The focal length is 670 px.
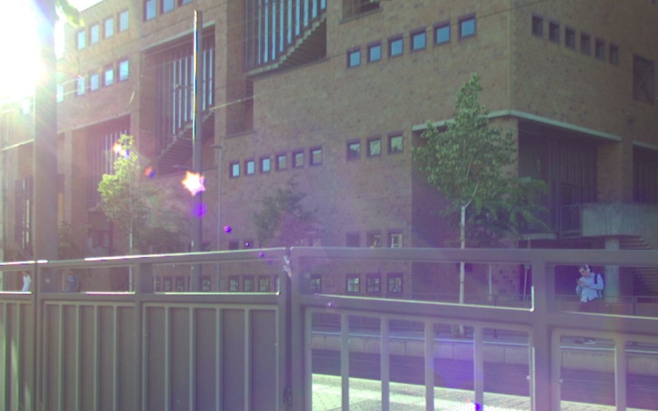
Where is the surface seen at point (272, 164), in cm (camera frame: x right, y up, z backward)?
(-309, 211, -3641)

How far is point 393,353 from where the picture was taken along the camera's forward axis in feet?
42.8

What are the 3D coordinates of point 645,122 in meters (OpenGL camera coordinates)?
(15.84, 3.95, -35.22)

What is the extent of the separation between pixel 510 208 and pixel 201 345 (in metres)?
12.8

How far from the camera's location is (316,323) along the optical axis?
59.2ft

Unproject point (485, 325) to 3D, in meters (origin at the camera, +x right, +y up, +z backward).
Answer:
(3.51, -2.66, -15.16)

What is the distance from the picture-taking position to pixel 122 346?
15461mm

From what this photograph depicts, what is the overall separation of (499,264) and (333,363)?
14.8 meters

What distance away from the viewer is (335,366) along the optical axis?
38.2 ft

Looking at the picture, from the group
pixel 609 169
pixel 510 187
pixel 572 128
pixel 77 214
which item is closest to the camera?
pixel 510 187

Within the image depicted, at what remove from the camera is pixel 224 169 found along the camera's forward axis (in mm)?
38881

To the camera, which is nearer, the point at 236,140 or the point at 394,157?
the point at 394,157

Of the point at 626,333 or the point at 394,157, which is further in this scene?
the point at 394,157

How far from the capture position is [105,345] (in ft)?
51.2

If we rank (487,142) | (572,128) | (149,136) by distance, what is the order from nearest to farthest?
1. (487,142)
2. (572,128)
3. (149,136)

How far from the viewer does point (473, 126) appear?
1450 centimetres

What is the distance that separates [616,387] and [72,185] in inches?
1830

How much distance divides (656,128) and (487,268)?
45.8 ft

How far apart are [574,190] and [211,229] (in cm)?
1958

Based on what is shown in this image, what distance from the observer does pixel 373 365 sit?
456 inches

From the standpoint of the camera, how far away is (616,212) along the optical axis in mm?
29888

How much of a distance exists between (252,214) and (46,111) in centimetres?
3409

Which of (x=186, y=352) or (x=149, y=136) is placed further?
(x=149, y=136)
